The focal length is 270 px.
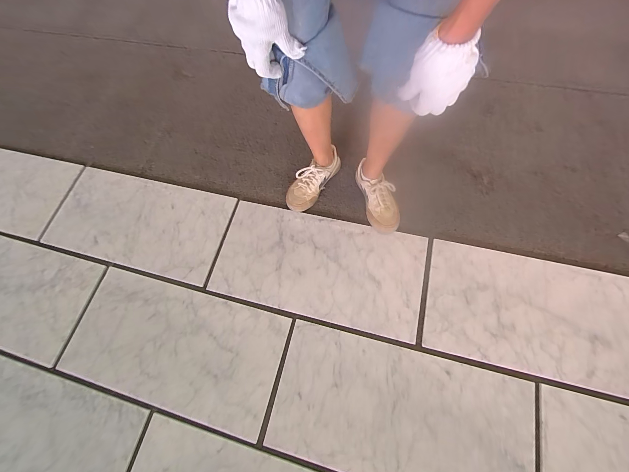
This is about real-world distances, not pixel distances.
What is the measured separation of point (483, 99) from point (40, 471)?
1.74 meters

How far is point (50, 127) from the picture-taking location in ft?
3.54

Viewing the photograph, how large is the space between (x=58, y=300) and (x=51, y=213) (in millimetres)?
323

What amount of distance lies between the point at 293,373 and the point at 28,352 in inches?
31.84

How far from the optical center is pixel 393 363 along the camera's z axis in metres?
0.71

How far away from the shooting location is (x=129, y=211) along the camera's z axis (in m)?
0.93

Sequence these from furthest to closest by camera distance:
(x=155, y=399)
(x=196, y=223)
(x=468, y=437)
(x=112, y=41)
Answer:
(x=112, y=41), (x=196, y=223), (x=155, y=399), (x=468, y=437)

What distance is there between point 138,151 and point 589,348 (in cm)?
152.9

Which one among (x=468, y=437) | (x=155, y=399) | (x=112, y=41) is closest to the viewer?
(x=468, y=437)

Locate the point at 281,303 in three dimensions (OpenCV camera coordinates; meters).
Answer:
(-0.094, 0.194, 0.786)

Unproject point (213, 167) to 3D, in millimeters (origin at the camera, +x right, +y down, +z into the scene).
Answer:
(-357, -244, 971)

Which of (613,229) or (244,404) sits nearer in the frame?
(244,404)

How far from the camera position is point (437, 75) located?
39.6 cm

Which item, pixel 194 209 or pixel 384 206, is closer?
pixel 384 206

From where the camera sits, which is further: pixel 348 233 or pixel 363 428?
pixel 348 233

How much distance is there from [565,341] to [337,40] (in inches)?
34.99

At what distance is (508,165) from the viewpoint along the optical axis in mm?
893

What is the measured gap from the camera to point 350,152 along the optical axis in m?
0.90

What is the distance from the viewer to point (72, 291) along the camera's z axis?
864 millimetres

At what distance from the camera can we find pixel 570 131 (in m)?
0.94

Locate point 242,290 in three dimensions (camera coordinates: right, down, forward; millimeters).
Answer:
(-212, 162, 807)

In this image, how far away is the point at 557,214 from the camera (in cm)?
82.3

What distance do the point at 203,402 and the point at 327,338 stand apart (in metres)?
0.36
